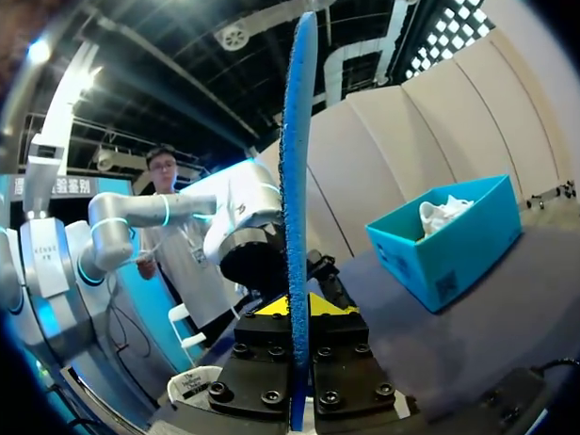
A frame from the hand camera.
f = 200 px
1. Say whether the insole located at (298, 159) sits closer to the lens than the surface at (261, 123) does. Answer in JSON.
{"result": true}
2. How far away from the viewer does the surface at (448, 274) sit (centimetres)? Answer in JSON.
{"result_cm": 23.9}
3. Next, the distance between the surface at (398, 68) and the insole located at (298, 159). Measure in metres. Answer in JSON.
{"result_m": 6.568}
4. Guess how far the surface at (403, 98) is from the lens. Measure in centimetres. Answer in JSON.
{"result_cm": 159.6}
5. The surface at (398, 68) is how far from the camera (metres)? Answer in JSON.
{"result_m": 3.890}
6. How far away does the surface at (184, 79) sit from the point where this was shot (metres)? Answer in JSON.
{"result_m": 2.988}
